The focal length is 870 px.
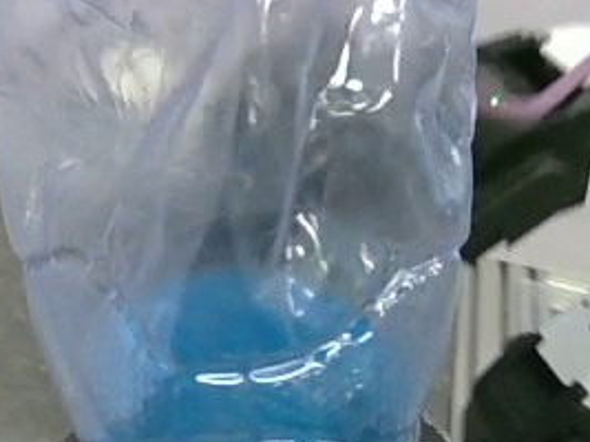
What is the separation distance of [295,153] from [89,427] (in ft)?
0.112

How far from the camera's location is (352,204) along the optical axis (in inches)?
3.15

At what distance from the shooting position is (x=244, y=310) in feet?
0.254

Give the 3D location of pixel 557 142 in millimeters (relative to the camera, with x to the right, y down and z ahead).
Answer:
(106, -31, 357)

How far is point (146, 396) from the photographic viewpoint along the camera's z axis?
7.9cm

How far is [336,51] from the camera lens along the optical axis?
78 mm

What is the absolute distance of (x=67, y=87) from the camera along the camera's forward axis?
0.263ft

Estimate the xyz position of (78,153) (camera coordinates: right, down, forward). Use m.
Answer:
(-0.020, -0.006, 0.081)

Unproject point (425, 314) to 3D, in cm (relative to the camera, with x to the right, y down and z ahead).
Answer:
(1.3, 0.9, 8.5)

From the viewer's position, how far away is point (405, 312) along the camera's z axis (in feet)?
0.275

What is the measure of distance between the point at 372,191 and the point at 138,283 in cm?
2.3

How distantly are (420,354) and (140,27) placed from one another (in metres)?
0.041

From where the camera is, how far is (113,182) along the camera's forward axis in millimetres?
79

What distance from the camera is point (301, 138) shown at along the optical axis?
0.253 feet

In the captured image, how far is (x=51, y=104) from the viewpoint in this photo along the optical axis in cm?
8.1
